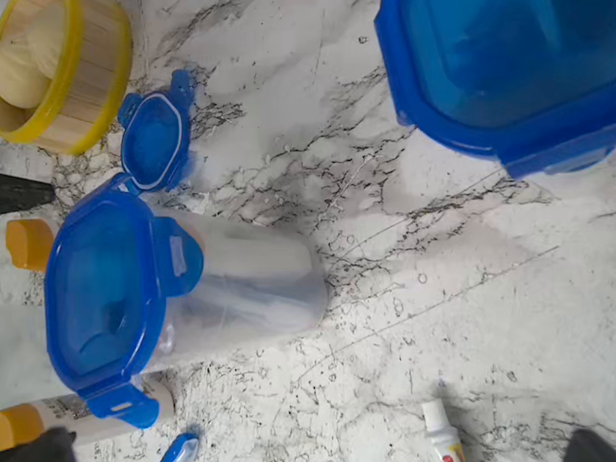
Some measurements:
Operator: camera to point (393, 119) distance pls
(Unit: inches) Use a full sentence.
Robot: Point (393, 119) has a depth from the camera of 12.5in.
Operator: Does point (57, 363) sit beyond the 7.3in mark from the camera?
Robot: Yes.
Operator: More than 3.3in between the camera and point (600, 75)?
Robot: Yes.
Operator: Find the distance between point (10, 326) and point (501, 51). (Unit: inches) Use a full sentence.
Robot: The straight-line distance between point (10, 326) and point (501, 51) is 16.0in.
Operator: In this picture, how far from the camera is point (10, 326)? (Unit: inches) Use a full sentence.
Robot: The image puts point (10, 326) at a depth of 16.0in.
